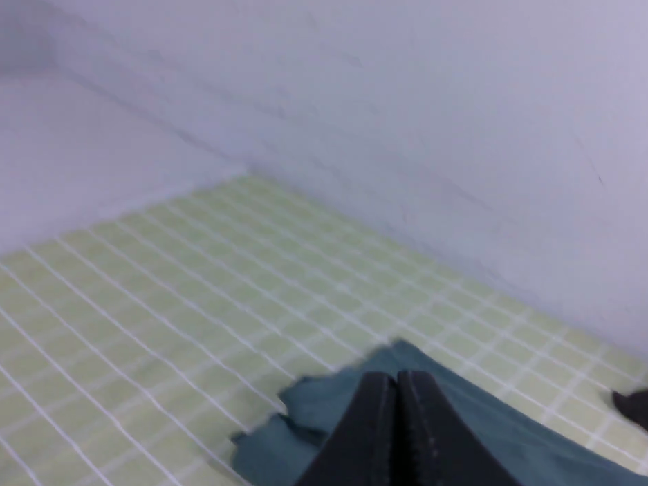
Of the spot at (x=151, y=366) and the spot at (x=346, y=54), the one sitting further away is the spot at (x=346, y=54).
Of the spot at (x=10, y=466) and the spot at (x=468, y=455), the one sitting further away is the spot at (x=10, y=466).
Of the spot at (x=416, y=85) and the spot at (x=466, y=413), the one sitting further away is the spot at (x=416, y=85).
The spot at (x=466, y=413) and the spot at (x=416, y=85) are 38 centimetres apart.
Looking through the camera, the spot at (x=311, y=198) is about 95 centimetres away.
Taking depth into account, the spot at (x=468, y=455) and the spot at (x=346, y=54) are 74 centimetres apart.
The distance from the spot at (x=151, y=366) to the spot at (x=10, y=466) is 15 centimetres.
